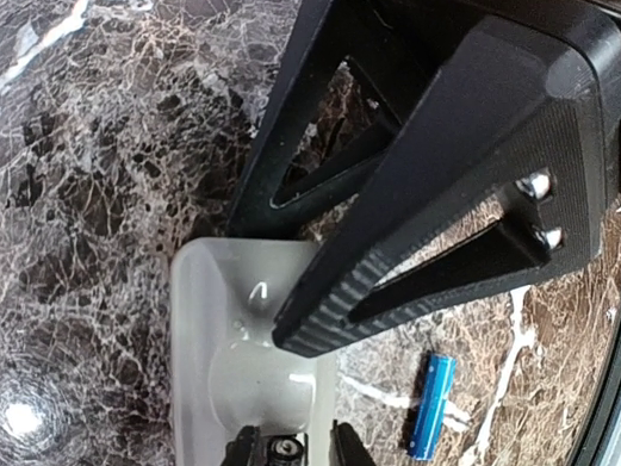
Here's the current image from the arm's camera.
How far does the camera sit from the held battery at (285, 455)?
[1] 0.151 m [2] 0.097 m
[2] 0.097 m
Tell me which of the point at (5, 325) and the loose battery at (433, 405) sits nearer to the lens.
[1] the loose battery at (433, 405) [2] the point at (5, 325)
[2] the point at (5, 325)
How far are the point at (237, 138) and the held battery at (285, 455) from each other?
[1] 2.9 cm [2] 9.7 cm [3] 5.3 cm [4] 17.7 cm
[2] 9.7 cm
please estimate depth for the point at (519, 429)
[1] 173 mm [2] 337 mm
[1] 173 mm
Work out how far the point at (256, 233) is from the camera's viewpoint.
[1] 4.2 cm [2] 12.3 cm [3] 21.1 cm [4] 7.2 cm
[2] 12.3 cm
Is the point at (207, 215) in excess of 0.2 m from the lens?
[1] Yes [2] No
[2] No
